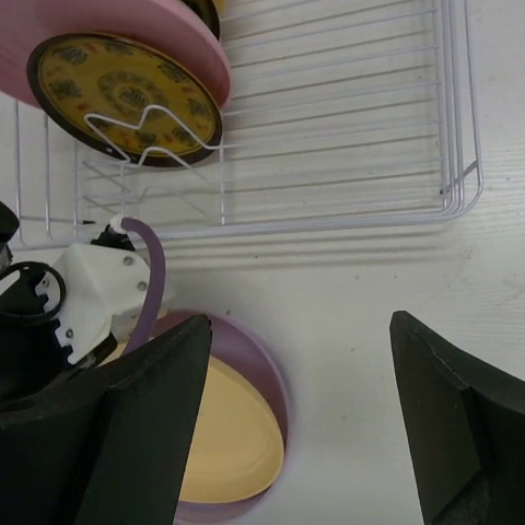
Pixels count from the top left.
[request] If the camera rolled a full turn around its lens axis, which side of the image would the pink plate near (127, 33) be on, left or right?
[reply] left
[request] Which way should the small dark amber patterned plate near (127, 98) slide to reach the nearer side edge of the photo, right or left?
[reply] left
